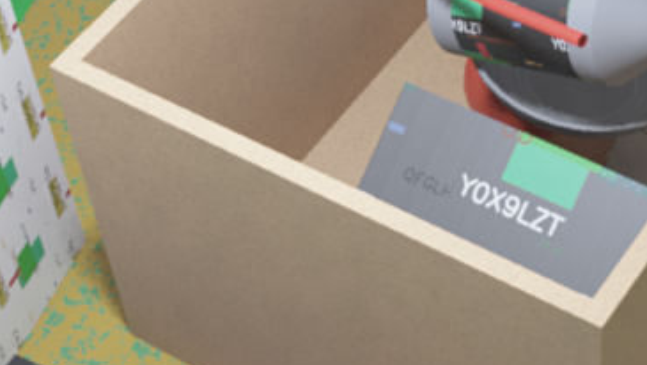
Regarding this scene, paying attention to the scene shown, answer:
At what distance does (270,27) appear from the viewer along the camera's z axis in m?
1.048

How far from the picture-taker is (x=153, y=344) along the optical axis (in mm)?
1068

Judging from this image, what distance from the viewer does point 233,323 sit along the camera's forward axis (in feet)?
3.239

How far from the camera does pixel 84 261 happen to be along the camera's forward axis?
1.115 m

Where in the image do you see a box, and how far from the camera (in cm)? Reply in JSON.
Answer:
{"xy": [507, 192], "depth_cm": 98.8}

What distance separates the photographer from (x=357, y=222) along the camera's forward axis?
2.753 ft

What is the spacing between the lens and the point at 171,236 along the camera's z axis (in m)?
0.959

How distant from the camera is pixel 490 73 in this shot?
1.039 m

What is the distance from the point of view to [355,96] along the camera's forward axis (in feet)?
3.835
